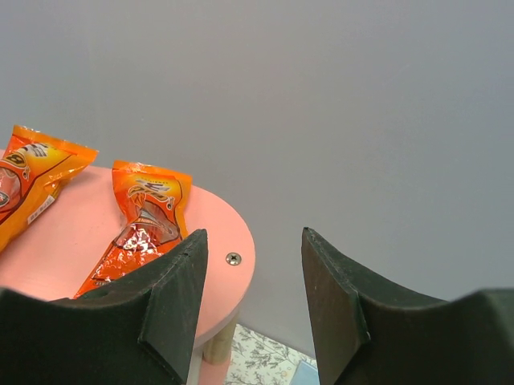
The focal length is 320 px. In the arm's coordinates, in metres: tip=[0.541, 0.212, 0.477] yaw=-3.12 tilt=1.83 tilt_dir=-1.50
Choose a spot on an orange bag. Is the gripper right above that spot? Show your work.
Orange bag: pixel (152, 194)
Where the gripper would land: (230, 348)
Error right in the picture ≈ -0.075 m
Error up in the picture ≈ 0.094 m
Picture right, in the arm's axes = (cos(yaw), sin(yaw)) = (cos(-3.12), sin(-3.12)) = (-1.000, -0.022)
Picture up, in the arm's axes = (-sin(yaw), cos(yaw)) = (0.022, -1.000)
Move = error right × picture right + error up × picture up = -0.075 × (-1.000, -0.022) + 0.094 × (0.022, -1.000) = (0.077, -0.092) m
Target = tip + move = (0.541, 0.212) + (0.077, -0.092) = (0.618, 0.120) m
Length of the move = √(0.077² + (-0.092)²) = 0.120 m
Lined up (within 0.02 m)? 0.120 ≥ 0.02, so no
